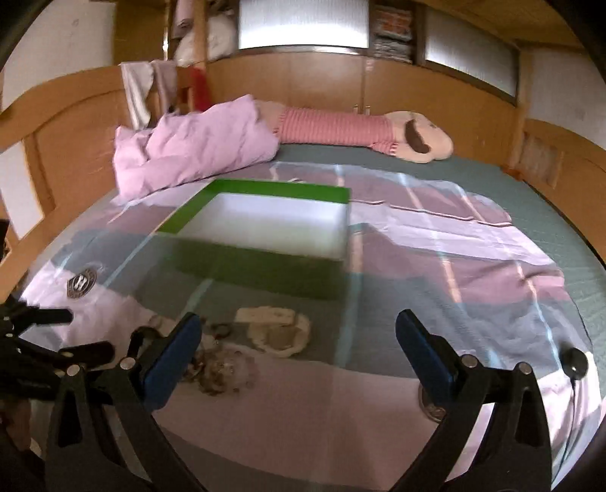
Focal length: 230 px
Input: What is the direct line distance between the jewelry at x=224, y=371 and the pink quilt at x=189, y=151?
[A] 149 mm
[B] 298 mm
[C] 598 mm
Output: C
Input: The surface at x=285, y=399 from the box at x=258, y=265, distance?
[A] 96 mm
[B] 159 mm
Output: B
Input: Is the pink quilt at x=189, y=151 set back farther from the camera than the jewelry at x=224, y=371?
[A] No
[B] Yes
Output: B
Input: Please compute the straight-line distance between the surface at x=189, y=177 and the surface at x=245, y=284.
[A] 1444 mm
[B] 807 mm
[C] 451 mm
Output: C
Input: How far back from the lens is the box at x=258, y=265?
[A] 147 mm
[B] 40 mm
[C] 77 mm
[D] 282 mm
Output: D
